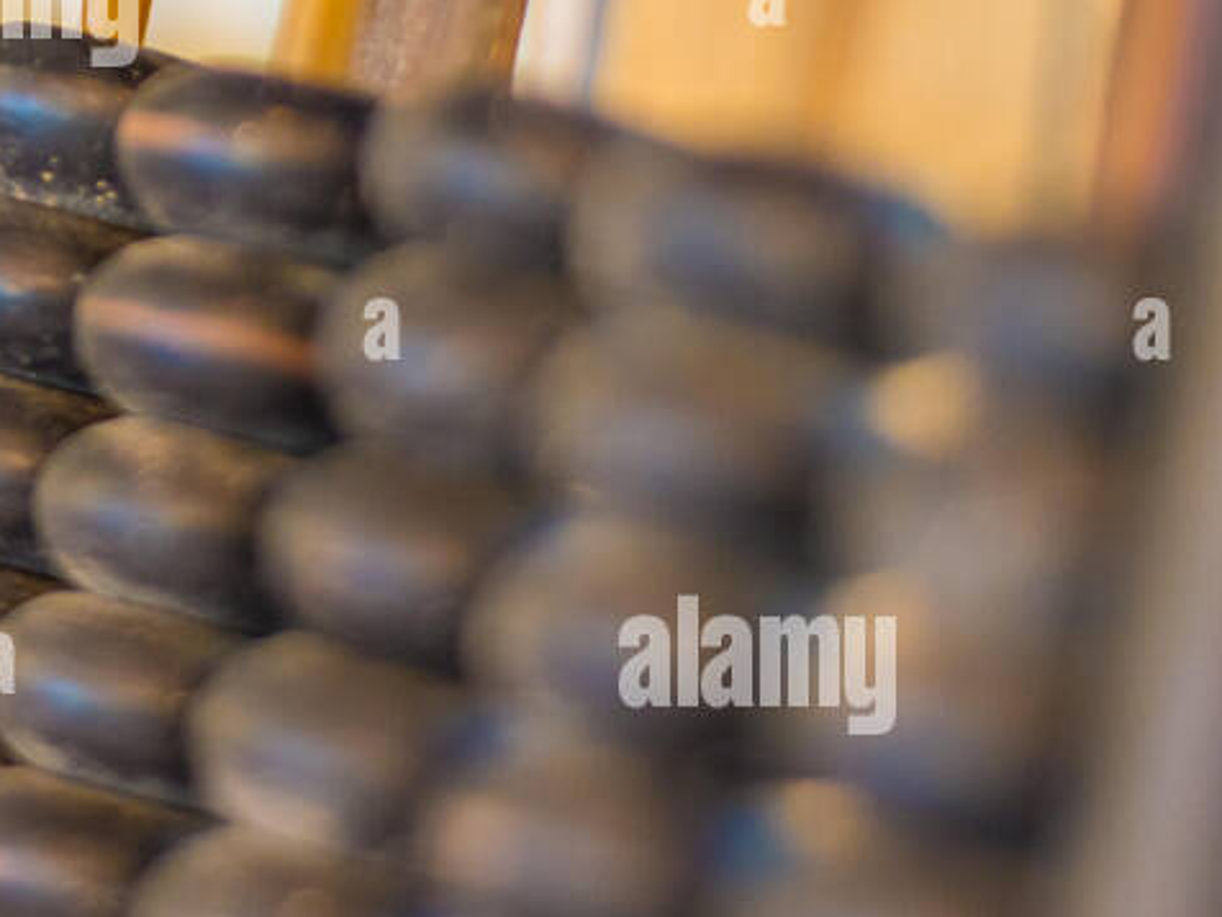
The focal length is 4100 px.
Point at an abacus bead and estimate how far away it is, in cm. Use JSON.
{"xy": [735, 237], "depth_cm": 25.7}
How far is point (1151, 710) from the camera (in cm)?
24.2
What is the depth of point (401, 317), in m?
0.276
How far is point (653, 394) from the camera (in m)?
0.256
